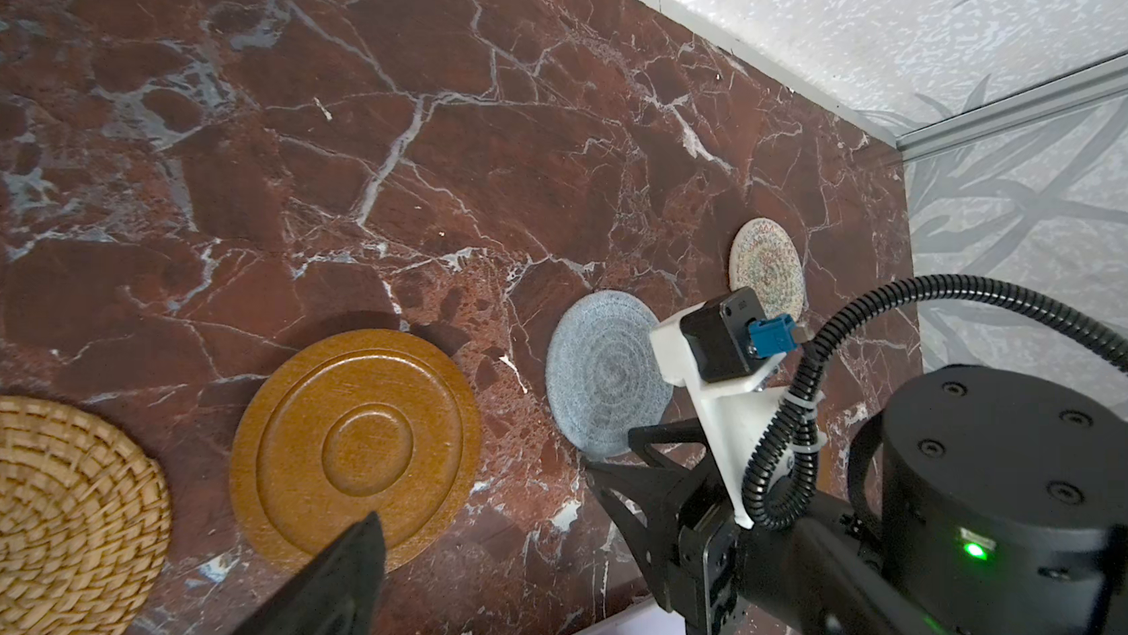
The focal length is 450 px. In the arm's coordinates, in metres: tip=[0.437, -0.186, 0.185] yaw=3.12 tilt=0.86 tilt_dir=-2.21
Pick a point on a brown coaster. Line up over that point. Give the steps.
Brown coaster: at (355, 439)
Spot straight below the gripper: (396, 454)
Error right in the image ~ -0.019 m
Error up in the image ~ 0.008 m
Image right, in the arm's axes = (cos(yaw), sin(yaw)) = (cos(3.12), sin(3.12)) = (-1.000, 0.022)
Image up, in the arm's axes = (-sin(yaw), cos(yaw)) = (-0.022, -1.000)
Move = error right * image right + error up * image up = -0.019 * (-1.000, 0.022) + 0.008 * (-0.022, -1.000) = (0.019, -0.008) m
New position = tip + move = (0.437, -0.186) + (0.019, -0.008) = (0.456, -0.194) m
Length of the move = sqrt(0.019**2 + (-0.008)**2) = 0.021 m
Lined up before the move (within 0.02 m)? 0.021 >= 0.02, so no
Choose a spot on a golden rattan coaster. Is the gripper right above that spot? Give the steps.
Golden rattan coaster: at (56, 501)
Spot straight below the gripper: (396, 454)
Error right in the image ~ -0.117 m
Error up in the image ~ -0.007 m
Image right, in the arm's axes = (cos(yaw), sin(yaw)) = (cos(3.12), sin(3.12)) = (-1.000, 0.022)
Image up, in the arm's axes = (-sin(yaw), cos(yaw)) = (-0.022, -1.000)
Move = error right * image right + error up * image up = -0.117 * (-1.000, 0.022) + (-0.007) * (-0.022, -1.000) = (0.117, 0.004) m
New position = tip + move = (0.437, -0.186) + (0.117, 0.004) = (0.554, -0.182) m
Length of the move = sqrt(0.117**2 + 0.004**2) = 0.117 m
Lined up (within 0.02 m)? 0.117 >= 0.02, so no
